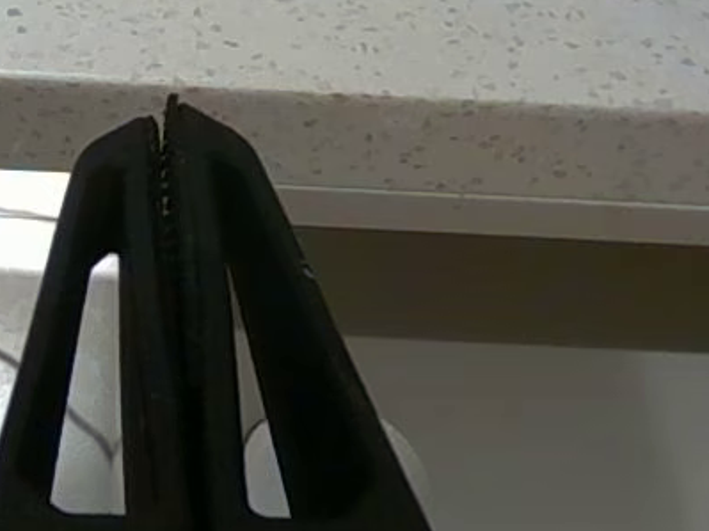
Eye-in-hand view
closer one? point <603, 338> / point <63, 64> It's point <63, 64>.
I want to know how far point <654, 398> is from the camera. That's 777 mm.
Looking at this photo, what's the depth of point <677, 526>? The depth is 755 mm.
